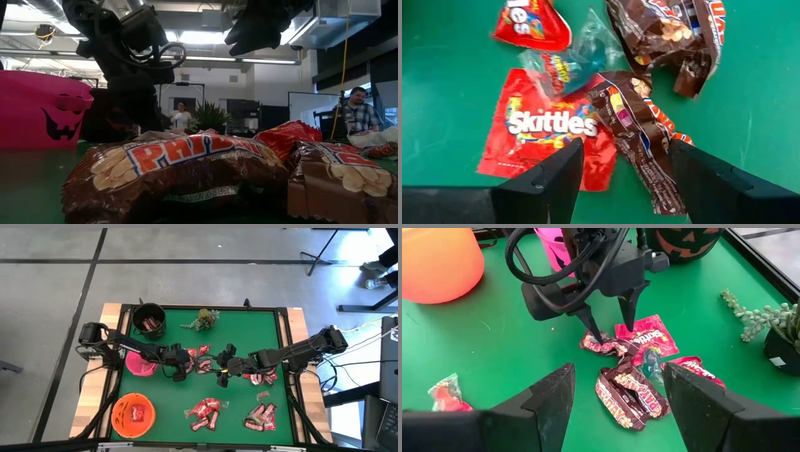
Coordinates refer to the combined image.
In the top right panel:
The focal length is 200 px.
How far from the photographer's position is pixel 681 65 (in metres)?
0.12

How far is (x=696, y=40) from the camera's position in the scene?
11.8cm

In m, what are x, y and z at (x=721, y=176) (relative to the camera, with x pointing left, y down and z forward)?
(-0.038, 0.020, 0.065)

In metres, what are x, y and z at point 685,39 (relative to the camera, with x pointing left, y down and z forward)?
(-0.047, -0.043, 0.115)

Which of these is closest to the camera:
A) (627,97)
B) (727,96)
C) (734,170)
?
(734,170)

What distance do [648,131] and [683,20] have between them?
0.07 metres

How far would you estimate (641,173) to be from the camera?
117 mm

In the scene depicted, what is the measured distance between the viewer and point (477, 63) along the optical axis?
150 millimetres

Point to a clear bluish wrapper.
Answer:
[573,62]

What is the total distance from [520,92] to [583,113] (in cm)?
4.8

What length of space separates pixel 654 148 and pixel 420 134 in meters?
0.16

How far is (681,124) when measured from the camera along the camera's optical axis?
0.422 ft

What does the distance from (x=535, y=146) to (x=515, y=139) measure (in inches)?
0.56

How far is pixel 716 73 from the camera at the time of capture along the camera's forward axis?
135mm

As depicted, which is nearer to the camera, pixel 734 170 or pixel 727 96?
pixel 734 170

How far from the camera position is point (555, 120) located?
5.11 inches

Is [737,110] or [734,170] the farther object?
[737,110]

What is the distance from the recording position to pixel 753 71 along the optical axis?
0.439 feet
